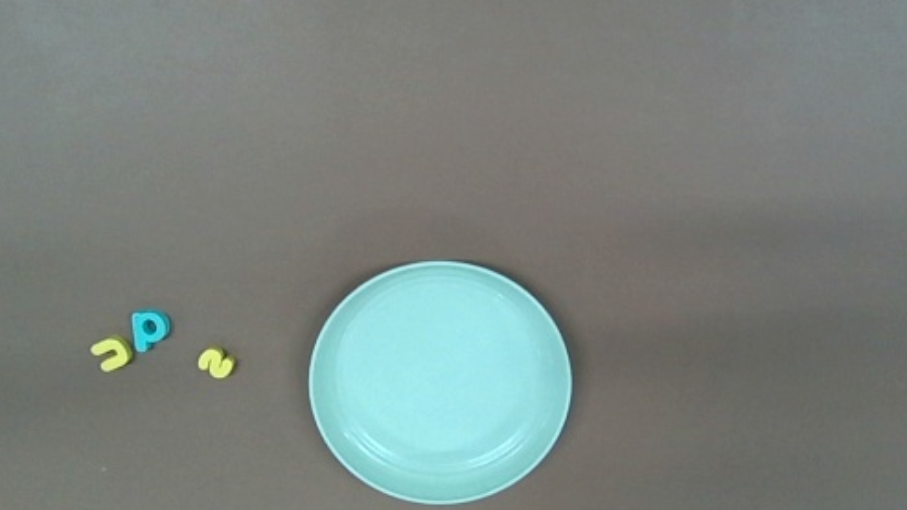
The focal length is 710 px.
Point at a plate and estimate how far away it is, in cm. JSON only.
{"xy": [438, 365], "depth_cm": 55.8}
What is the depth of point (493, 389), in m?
0.56
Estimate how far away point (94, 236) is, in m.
0.52
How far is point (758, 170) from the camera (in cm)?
53.0
